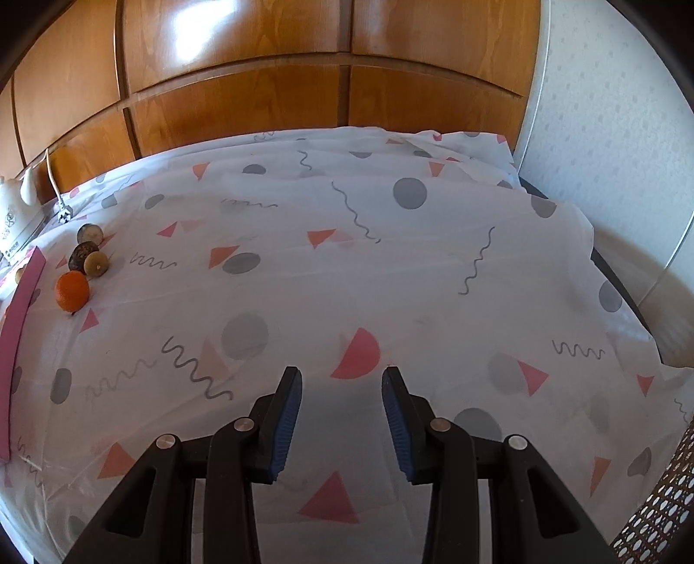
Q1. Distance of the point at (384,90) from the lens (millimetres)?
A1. 339 mm

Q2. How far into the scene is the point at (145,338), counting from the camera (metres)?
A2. 0.148 m

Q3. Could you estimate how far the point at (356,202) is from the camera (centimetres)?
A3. 23.9 cm

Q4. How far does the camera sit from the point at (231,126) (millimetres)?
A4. 349 mm

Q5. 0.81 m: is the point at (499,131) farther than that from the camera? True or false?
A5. false

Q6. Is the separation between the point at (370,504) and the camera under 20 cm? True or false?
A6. true

